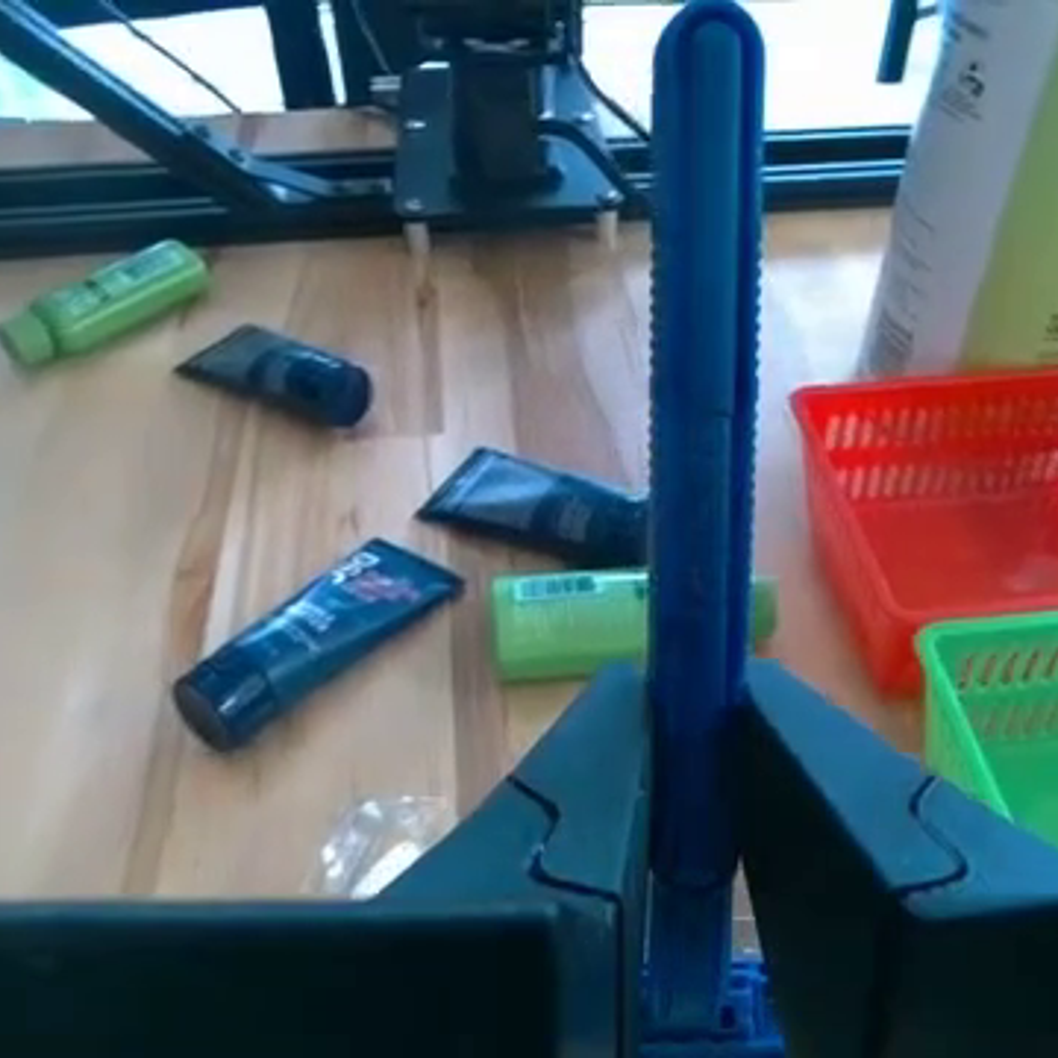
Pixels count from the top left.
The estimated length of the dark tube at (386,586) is 0.099 meters.
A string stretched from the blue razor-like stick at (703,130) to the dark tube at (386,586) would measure 0.282 meters.
